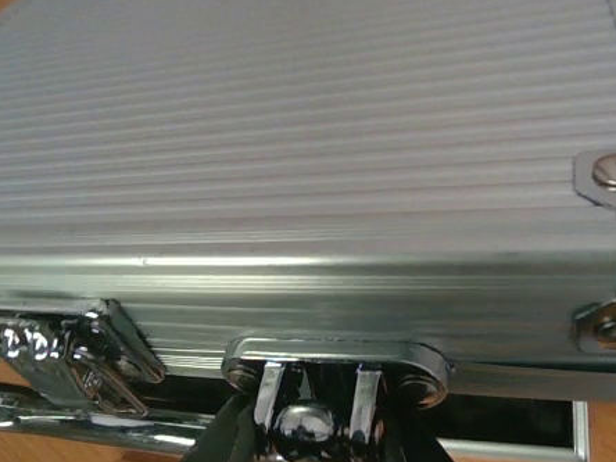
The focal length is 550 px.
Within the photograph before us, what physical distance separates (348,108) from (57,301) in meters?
0.06

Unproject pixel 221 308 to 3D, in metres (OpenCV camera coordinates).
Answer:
(-0.014, 0.012, 0.087)

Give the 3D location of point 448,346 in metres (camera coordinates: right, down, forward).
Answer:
(0.022, 0.018, 0.083)

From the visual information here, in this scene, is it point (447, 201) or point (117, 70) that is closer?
point (447, 201)

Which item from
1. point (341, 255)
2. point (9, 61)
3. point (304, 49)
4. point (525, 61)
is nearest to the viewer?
point (341, 255)

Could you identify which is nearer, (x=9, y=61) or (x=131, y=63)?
(x=131, y=63)

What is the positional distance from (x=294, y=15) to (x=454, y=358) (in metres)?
0.09

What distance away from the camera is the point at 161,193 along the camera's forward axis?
0.09m

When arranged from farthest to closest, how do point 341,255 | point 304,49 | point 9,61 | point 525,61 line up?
point 9,61 → point 304,49 → point 525,61 → point 341,255

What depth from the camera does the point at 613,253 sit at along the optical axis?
65 millimetres

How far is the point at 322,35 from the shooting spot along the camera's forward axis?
0.401 feet

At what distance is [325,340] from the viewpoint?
87 mm

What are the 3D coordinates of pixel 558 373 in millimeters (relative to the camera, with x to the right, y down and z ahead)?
(39, 22, 84)

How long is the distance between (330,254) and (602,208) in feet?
0.12

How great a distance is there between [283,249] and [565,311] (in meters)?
0.04

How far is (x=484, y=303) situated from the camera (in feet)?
0.25

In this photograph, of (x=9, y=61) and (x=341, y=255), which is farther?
(x=9, y=61)

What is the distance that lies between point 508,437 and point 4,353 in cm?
9.0

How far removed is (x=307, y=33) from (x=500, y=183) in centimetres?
6.7

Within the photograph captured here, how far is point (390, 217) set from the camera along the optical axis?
77mm

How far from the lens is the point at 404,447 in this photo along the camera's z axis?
0.07 meters

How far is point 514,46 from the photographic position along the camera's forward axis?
0.10m

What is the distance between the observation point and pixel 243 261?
7.9cm
